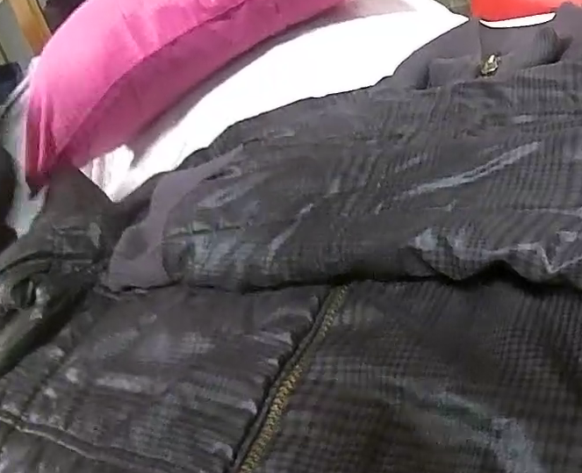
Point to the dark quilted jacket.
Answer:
(538, 361)

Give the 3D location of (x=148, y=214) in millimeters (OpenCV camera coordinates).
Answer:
(-81, -14, 298)

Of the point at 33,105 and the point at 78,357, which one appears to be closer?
the point at 78,357

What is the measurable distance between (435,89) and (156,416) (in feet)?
0.650

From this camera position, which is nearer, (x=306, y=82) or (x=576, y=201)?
(x=576, y=201)

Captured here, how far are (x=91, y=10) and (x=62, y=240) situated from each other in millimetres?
278

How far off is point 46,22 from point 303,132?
926 millimetres

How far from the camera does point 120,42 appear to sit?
43.2cm

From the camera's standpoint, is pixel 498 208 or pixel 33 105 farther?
pixel 33 105

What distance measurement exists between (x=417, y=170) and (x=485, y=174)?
0.031 m

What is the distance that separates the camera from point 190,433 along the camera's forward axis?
0.455 ft

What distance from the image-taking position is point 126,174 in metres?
0.539

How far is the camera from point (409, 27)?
0.447 meters

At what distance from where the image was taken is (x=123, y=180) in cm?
53.9

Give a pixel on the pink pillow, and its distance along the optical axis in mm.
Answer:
(196, 10), 426 mm

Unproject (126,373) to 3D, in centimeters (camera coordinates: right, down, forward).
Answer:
(-5.9, 4.4, 17.9)

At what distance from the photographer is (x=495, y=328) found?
0.403 feet

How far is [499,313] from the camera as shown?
126 mm

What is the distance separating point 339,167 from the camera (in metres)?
0.227
